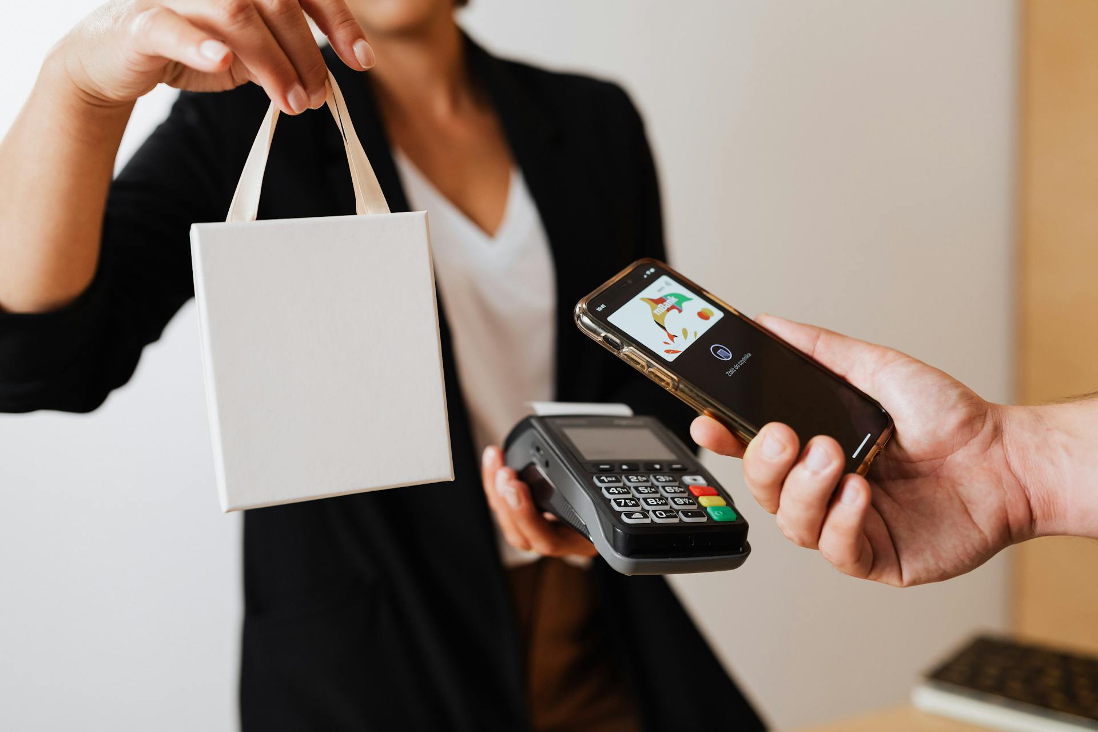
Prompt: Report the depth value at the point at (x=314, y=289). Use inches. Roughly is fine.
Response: Roughly 17 inches

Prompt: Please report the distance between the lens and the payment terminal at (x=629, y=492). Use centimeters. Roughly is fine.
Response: Roughly 51 centimeters

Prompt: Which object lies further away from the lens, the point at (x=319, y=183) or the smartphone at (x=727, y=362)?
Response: The point at (x=319, y=183)

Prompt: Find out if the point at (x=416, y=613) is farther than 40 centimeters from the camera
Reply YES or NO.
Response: YES

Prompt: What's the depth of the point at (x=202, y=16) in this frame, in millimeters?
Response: Roughly 423 millimeters

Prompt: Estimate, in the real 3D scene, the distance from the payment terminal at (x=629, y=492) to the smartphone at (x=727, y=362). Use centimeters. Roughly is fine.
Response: Roughly 7 centimeters

